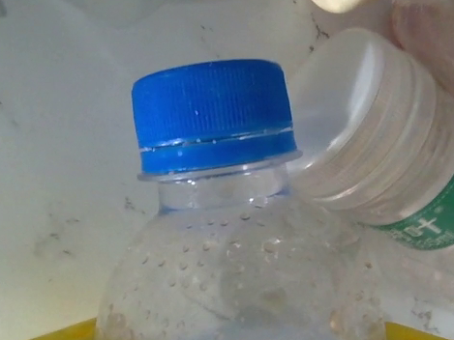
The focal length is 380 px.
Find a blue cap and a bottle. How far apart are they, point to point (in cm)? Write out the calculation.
Blue cap: pixel (215, 113), depth ≈ 6.5 cm
Bottle: pixel (222, 325), depth ≈ 6.2 cm
Offset in the image plane ≈ 3.5 cm
Depth offset = 6.5 - 6.2 = 0.3 cm
Total distance = √(offset in the image plane² + depth offset²) = √(3.5² + 0.3²) = 3.5 cm
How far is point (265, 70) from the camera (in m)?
0.07
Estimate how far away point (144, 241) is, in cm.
7.4
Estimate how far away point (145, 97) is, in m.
0.07
